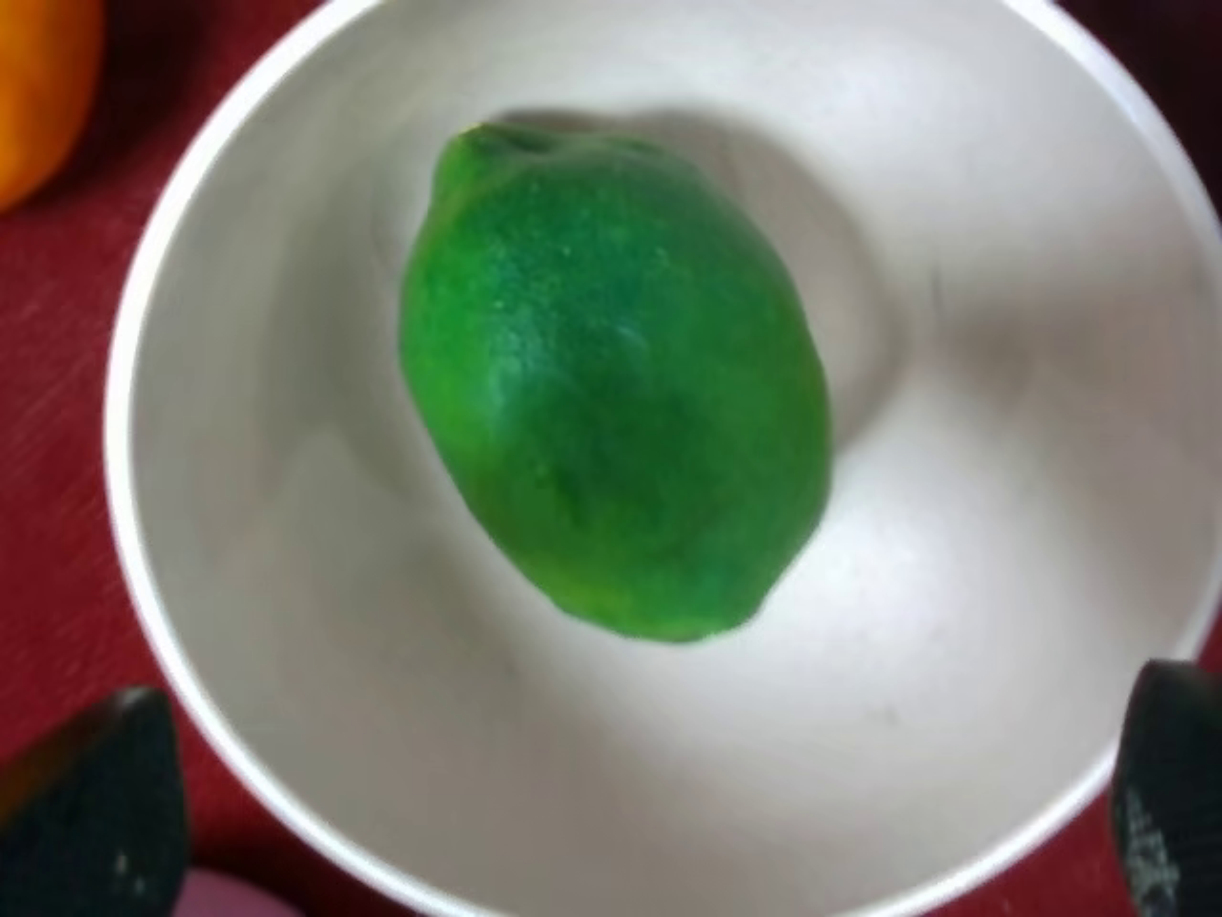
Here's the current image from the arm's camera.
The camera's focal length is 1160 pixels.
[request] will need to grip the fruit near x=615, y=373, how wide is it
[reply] Something like 6.1 centimeters.
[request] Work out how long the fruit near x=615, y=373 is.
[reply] Roughly 9.2 centimeters.
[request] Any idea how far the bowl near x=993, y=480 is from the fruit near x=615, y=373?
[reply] 8.6 centimeters or so.
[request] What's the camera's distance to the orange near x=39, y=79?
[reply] Looks like 17.7 centimeters.
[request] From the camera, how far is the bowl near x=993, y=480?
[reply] Roughly 21.2 centimeters.
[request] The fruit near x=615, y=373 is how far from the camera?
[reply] About 16.2 centimeters.
